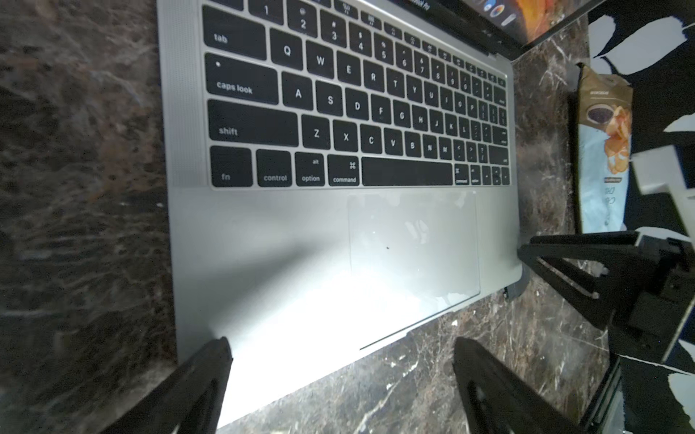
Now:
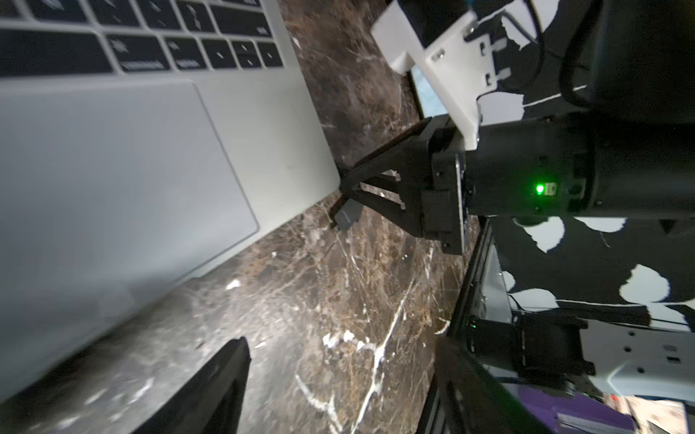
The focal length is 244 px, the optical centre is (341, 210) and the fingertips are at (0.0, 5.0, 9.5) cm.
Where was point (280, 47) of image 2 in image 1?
[511, 171]
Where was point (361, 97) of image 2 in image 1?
[539, 208]
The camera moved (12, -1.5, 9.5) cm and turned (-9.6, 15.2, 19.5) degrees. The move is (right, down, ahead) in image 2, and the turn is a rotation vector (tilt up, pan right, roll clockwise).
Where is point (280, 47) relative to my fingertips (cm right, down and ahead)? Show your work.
Match in image 1: (511, 171)
Lens distortion: small
Corrected for the turn = (511, 171) rotated by (9.6, -15.2, -19.5) degrees = (409, 95)
Shift in x = 409 − 280 = 129 px
Pixels from centre = 409 − 341 = 68 px
Depth = (focal length × move right − pixels from centre × move ahead) / shift = (244 × 12 − 68 × 9.5) / 129 = (2928 − 646) / 129 = 2282 / 129 = 17.7 cm
Right of the camera ≈ -4.4 cm
Down from the camera ≈ -11.1 cm
Offset = (right, down, depth) − fingertips = (-4.4, -11.1, 17.7) − (0.0, 5.0, 9.5) = (-4.4, -16.1, 8.2) cm
Between the fingers? no
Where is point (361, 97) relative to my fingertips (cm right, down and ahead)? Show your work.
Match in image 1: (539, 208)
Lens distortion: small
Corrected for the turn = (539, 208) rotated by (9.6, -15.2, -19.5) degrees = (438, 122)
Shift in x = 438 − 361 = 77 px
Pixels from centre = 438 − 341 = 97 px
Depth = (focal length × move right − pixels from centre × move ahead) / shift = (244 × 12 − 97 × 9.5) / 77 = (2928 − 921.5) / 77 = 2006.5 / 77 = 26.1 cm
Right of the camera ≈ 2.1 cm
Down from the camera ≈ -11.3 cm
Offset = (right, down, depth) − fingertips = (2.1, -11.3, 26.1) − (0.0, 5.0, 9.5) = (2.1, -16.3, 16.6) cm
Between the fingers? no
